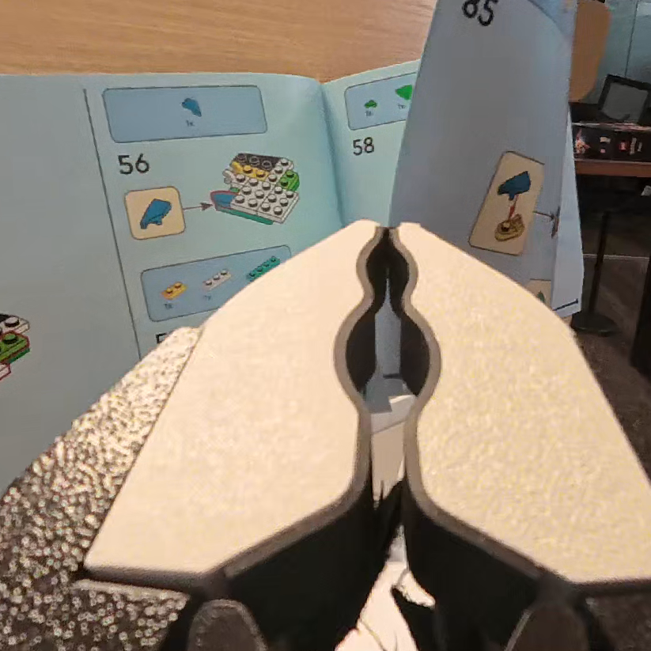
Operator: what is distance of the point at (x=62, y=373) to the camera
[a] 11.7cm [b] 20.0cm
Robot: b
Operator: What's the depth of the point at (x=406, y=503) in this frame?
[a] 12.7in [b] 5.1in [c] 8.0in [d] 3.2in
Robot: d
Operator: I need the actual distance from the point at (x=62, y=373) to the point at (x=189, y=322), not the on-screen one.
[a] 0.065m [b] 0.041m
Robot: b
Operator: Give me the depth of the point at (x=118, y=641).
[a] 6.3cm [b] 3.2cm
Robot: a
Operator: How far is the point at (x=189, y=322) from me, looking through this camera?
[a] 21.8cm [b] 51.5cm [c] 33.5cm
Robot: a
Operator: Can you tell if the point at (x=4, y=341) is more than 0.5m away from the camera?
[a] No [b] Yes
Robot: a
